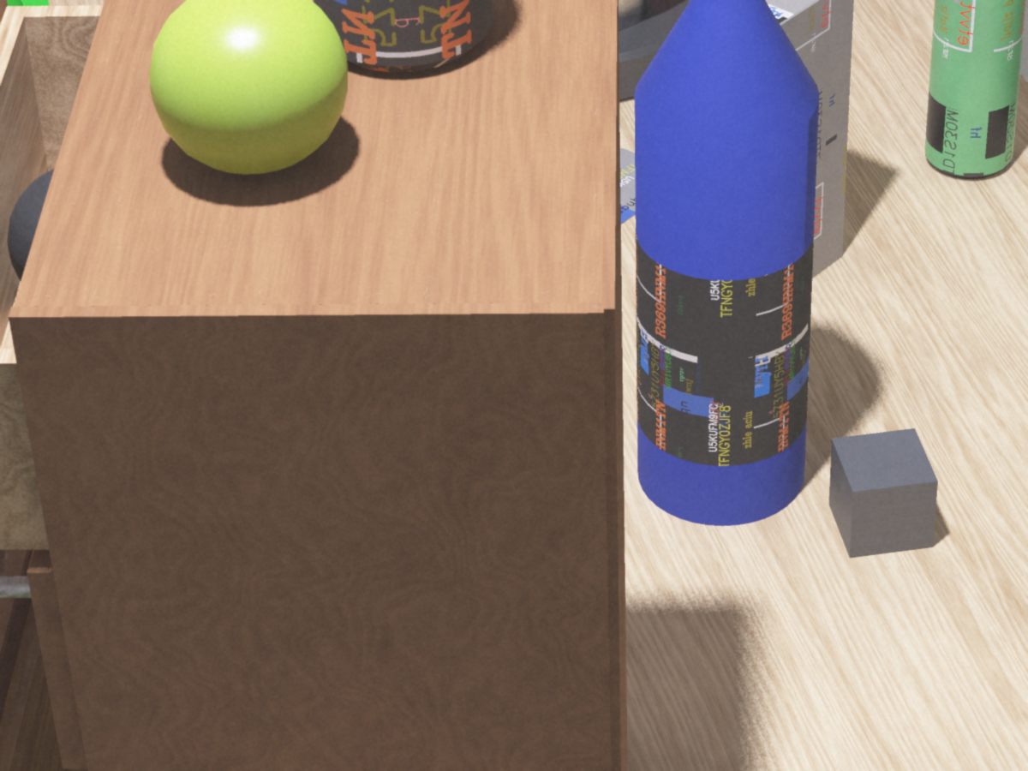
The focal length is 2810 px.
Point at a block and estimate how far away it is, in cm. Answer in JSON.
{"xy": [882, 493], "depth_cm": 140.2}
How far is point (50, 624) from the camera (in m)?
0.975
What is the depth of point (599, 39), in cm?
100.9
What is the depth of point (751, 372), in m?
1.389
